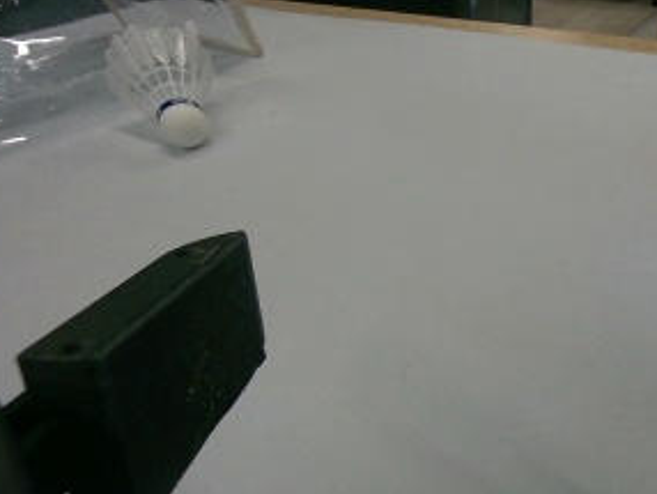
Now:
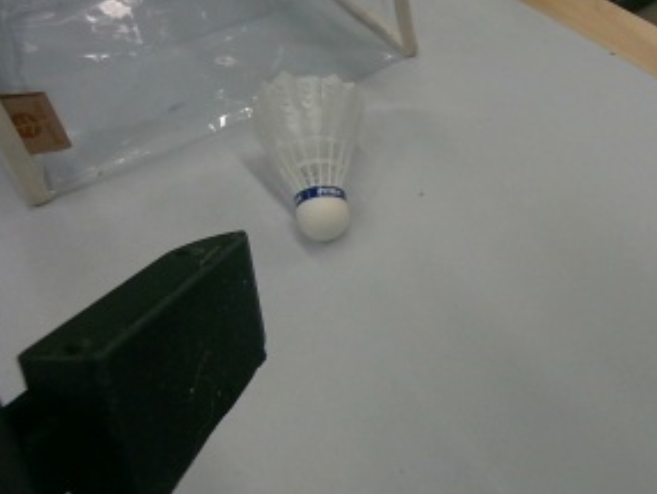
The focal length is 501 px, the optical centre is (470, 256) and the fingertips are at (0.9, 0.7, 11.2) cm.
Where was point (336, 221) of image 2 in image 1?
[194, 124]
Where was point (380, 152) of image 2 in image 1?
[235, 103]
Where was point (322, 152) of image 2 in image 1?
[174, 77]
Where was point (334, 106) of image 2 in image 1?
[180, 46]
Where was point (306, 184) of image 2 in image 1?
[164, 100]
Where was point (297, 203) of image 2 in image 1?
[158, 117]
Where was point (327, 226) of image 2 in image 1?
[185, 127]
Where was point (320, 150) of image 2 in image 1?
[171, 76]
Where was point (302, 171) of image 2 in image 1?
[158, 93]
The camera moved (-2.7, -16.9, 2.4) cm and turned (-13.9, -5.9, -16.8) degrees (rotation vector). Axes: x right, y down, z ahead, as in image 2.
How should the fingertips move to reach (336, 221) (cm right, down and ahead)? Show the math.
Same point in image 1: (194, 124)
Lens distortion: small
Corrected for the turn = (194, 124) rotated by (13.9, 5.9, 16.8) degrees = (300, -82)
Disparity in y = -82 - 221 = -303 px
Pixels from centre = -82 - 256 = -338 px
Depth = (focal length × move down - pixels from centre × move ahead) / disparity = (501 × (-16.9) - (-338) × 2.4) / (-303) = (-8466.9 - (-811.2)) / (-303) = -7655.7 / (-303) = 25.3 cm
Right of the camera = (x - centre x) × depth / focal length = (336 - 470) × 25.3 / 501 = -6.8 cm
Down from the camera = (y - centre y) × depth / focal length = (221 - 256) × 25.3 / 501 = -1.8 cm
Offset = (right, down, depth) - fingertips = (-6.8, -1.8, 25.3) - (0.9, 0.7, 11.2) = (-7.7, -2.5, 14.1) cm
Would closing now pinch that exact spot? no
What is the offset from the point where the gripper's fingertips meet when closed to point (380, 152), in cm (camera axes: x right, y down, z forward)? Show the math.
Same point in image 1: (235, 103)
Lens distortion: small
Corrected for the turn = (235, 103) rotated by (13.9, 5.9, 16.8) degrees = (346, -95)
Disparity in y = -95 - 152 = -247 px
Pixels from centre = -95 - 256 = -351 px
Depth = (focal length × move down - pixels from centre × move ahead) / disparity = (501 × (-16.9) - (-351) × 2.4) / (-247) = (-8466.9 - (-842.4)) / (-247) = -7624.5 / (-247) = 30.9 cm
Right of the camera = (x - centre x) × depth / focal length = (380 - 470) × 30.9 / 501 = -5.6 cm
Down from the camera = (y - centre y) × depth / focal length = (152 - 256) × 30.9 / 501 = -6.4 cm
Offset = (right, down, depth) - fingertips = (-5.6, -6.4, 30.9) - (0.9, 0.7, 11.2) = (-6.5, -7.1, 19.7) cm
Would closing now pinch that exact spot? no
